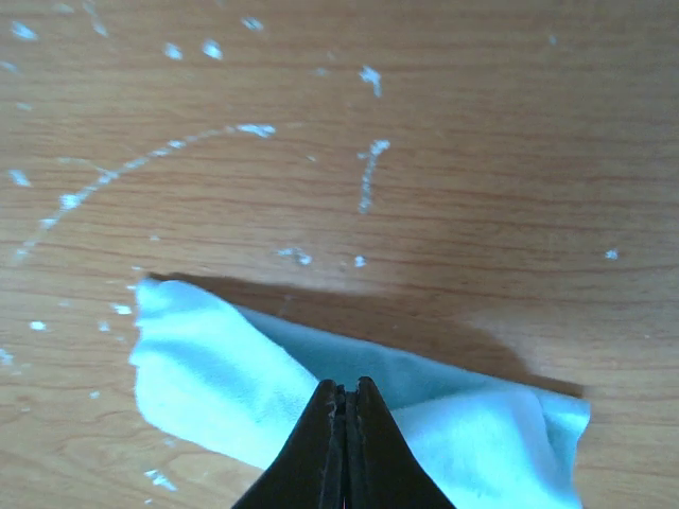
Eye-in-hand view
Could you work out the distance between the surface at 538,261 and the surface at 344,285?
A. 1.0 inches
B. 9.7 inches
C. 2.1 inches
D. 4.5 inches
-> C.
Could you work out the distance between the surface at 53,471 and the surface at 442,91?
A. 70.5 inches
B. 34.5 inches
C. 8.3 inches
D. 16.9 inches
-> C.
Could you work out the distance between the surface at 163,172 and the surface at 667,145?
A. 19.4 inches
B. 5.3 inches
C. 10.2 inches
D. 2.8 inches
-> B.
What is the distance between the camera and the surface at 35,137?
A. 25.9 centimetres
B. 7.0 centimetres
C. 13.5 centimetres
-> C.
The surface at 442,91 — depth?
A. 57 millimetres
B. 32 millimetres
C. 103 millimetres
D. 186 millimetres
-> C.
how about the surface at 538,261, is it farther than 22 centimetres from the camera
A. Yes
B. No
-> B.
